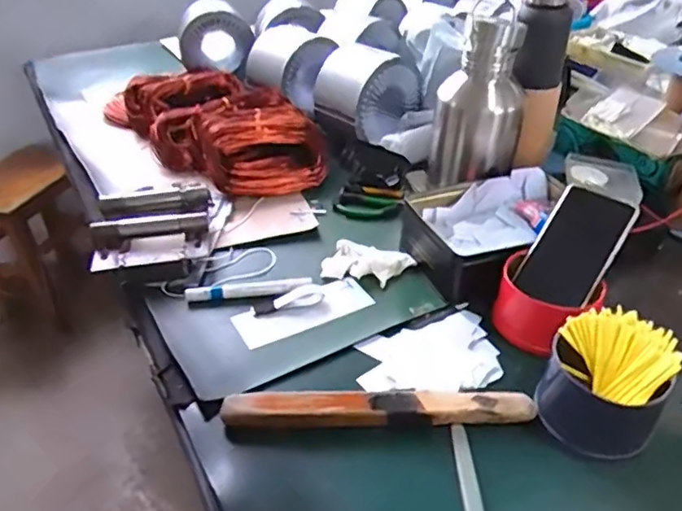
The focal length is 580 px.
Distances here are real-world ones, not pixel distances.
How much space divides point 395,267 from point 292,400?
9.63 inches

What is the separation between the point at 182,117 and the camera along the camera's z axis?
968 millimetres

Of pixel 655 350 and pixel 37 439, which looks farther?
pixel 37 439

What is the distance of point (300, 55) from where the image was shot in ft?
3.29

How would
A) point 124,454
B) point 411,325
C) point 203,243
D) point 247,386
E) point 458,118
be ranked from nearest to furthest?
point 247,386
point 411,325
point 203,243
point 458,118
point 124,454

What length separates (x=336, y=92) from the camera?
3.213ft

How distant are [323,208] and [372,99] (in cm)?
21.0

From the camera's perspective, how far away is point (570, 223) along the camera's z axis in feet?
2.44

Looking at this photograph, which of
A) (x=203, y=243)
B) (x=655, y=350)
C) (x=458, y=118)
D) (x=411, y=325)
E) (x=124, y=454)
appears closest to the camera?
(x=655, y=350)

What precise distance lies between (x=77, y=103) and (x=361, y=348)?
0.94 meters

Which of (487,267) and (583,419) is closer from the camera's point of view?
(583,419)

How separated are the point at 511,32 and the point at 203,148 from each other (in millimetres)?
473

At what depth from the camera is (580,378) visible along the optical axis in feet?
1.70

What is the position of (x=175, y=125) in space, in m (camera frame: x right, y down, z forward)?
(-0.278, -0.218, 0.969)

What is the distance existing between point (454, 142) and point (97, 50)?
1029mm

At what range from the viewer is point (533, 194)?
0.77 m

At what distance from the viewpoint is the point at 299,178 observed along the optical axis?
0.88 metres

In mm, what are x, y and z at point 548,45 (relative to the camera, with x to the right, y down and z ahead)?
(290, -293, 806)

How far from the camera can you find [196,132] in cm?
90.1

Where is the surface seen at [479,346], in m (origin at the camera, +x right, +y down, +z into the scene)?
(0.146, 0.095, 0.607)

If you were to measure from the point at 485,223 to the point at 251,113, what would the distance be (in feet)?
1.44

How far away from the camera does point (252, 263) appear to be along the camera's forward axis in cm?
74.0

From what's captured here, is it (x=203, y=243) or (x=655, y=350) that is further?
(x=203, y=243)
